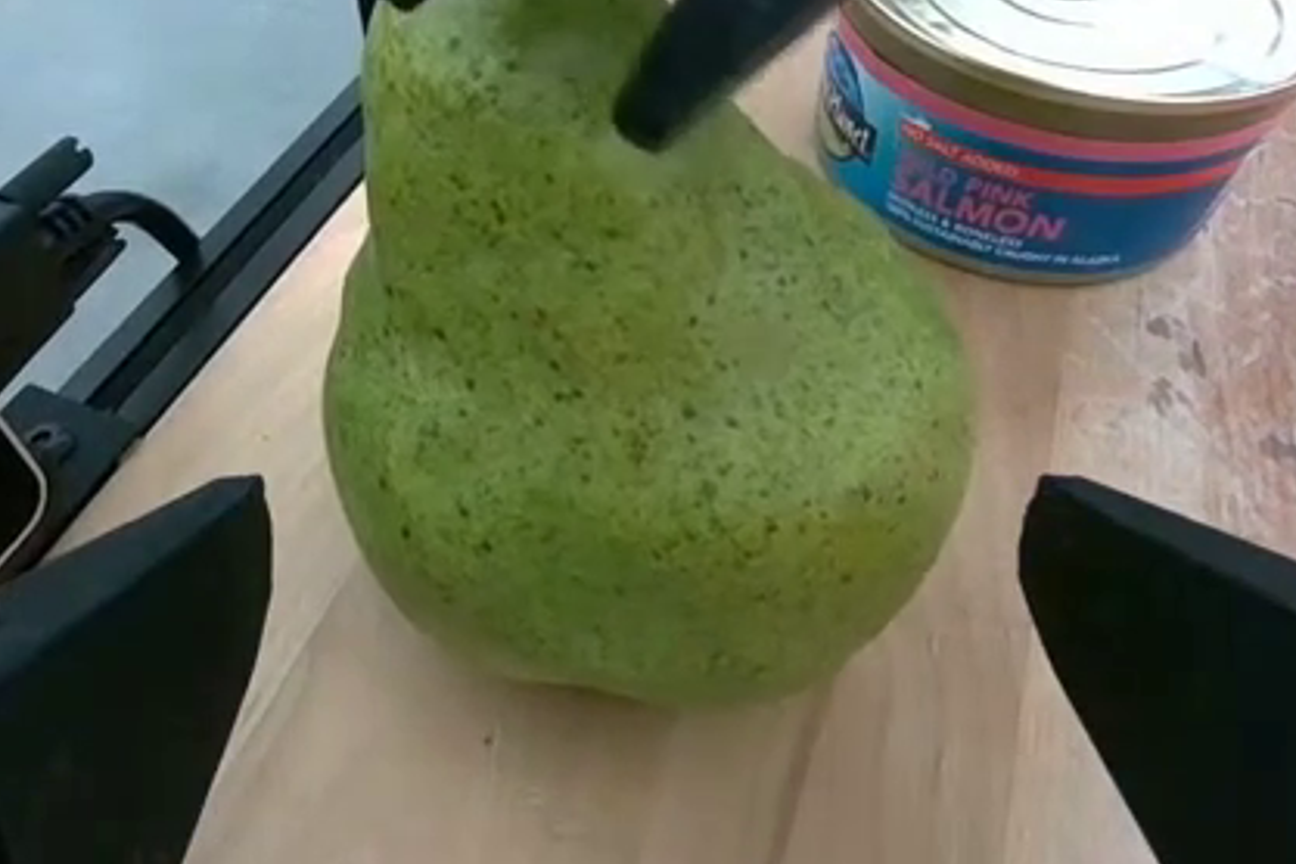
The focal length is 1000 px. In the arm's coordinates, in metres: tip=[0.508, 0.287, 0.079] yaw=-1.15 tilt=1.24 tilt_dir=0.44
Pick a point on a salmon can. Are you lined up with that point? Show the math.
Salmon can: pixel (1089, 63)
Going straight down, the gripper lands at: (642, 507)
Error right in the picture ≈ 0.079 m
Error up in the picture ≈ 0.083 m
Picture right, in the arm's axes = (cos(yaw), sin(yaw)) = (cos(-1.15), sin(-1.15)) = (0.408, -0.913)
Picture up, in the arm's axes = (-sin(yaw), cos(yaw)) = (0.913, 0.408)
Move = error right × picture right + error up × picture up = 0.079 × (0.408, -0.913) + 0.083 × (0.913, 0.408) = (0.108, -0.038) m
Target = tip + move = (0.508, 0.287) + (0.108, -0.038) = (0.616, 0.249) m
Distance to move = √(0.108² + (-0.038)²) = 0.114 m
Lined up (within 0.02 m)? 0.114 ≥ 0.02, so no
